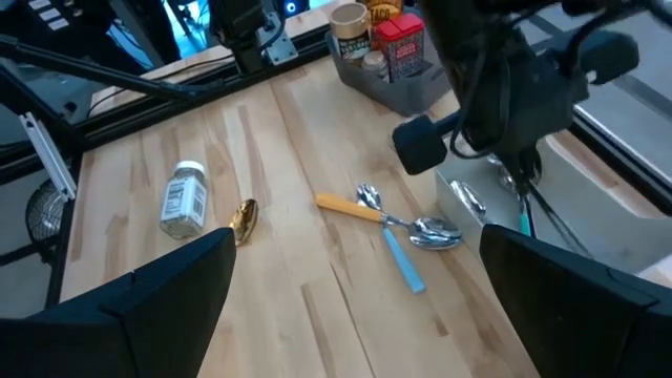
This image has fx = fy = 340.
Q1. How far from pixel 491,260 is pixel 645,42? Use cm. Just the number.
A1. 223.3

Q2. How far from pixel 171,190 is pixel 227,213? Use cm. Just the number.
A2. 8.2

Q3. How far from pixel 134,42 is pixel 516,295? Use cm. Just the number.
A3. 192.5

